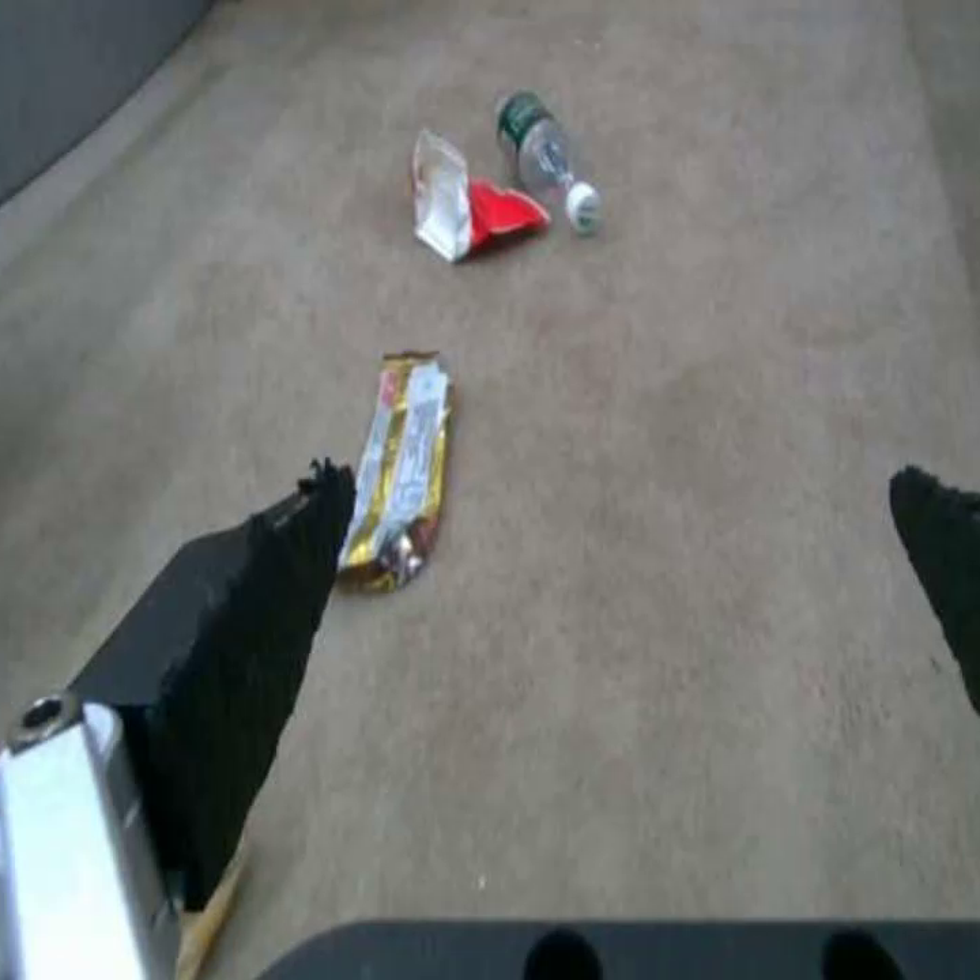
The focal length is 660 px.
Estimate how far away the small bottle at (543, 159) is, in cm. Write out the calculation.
Real size ≈ 15.3 cm
Endpoints: (508, 96), (584, 233)
Size in the image = √((584 − 508)² + (233 − 96)²) = 157 px
Distance = focal length × real size / size in the image = 660 × 15.3 / 157 = 64.3 cm
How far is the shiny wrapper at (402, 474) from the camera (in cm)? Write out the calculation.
Real size ≈ 18.1 cm
Endpoints: (378, 591), (428, 355)
Size in the image = √((428 − 378)² + (591 − 355)²) = 241 px
Distance = focal length × real size / size in the image = 660 × 18.1 / 241 = 49.6 cm
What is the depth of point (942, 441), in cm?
47.7
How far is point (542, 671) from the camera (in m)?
0.408
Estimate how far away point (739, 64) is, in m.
0.831
